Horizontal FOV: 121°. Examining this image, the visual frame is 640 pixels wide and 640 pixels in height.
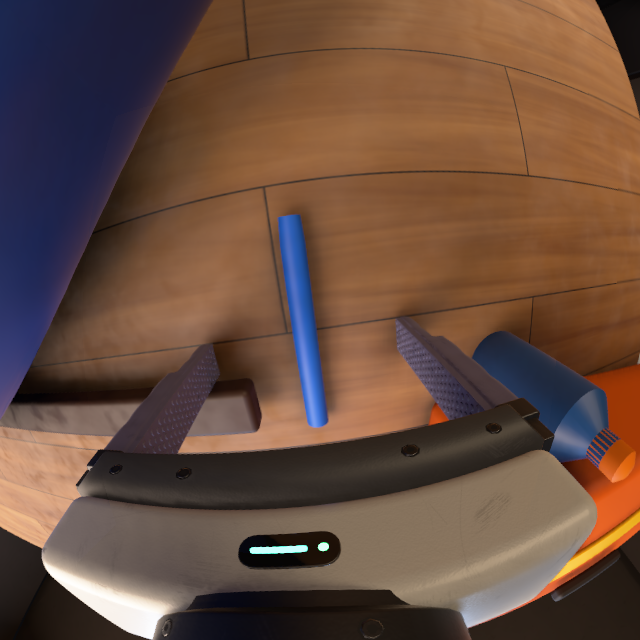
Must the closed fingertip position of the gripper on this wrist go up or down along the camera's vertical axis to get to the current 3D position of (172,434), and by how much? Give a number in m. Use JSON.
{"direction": "down", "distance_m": 0.035}

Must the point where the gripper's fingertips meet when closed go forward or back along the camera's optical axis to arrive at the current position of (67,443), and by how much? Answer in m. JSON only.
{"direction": "forward", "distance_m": 0.026}

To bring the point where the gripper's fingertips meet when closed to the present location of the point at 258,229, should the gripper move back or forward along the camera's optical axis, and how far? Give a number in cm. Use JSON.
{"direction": "back", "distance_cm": 2.0}

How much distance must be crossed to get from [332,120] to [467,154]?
0.099m

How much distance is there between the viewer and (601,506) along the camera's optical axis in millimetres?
103

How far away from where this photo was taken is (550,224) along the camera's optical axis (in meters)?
0.192

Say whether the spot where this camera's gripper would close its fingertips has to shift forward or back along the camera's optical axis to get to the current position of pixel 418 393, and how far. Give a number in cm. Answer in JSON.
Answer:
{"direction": "forward", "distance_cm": 2.0}

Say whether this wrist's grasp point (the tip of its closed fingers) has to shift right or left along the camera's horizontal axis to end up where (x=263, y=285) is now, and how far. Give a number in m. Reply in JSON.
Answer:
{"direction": "left", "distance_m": 0.027}

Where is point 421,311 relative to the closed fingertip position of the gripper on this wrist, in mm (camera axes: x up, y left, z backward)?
(25, -83, -1)

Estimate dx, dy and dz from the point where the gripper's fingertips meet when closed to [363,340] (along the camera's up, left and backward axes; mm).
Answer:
(4, -41, -5)

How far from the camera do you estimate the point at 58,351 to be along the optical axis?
0.665 feet

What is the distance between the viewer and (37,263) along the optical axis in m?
0.066

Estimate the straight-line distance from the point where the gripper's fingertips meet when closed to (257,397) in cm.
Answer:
5.6

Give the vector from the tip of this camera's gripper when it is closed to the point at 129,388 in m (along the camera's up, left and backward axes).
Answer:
(-0.039, 0.150, -0.008)

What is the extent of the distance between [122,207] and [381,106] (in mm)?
195

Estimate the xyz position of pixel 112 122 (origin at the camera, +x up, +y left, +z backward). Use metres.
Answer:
(0.056, 0.059, -0.059)

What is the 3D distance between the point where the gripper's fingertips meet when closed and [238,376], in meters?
0.056

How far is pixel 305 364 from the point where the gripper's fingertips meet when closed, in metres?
0.014

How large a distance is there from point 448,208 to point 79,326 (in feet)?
0.996

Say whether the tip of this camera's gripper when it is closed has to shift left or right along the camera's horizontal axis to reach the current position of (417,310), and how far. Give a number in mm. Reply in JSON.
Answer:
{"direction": "right", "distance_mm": 80}
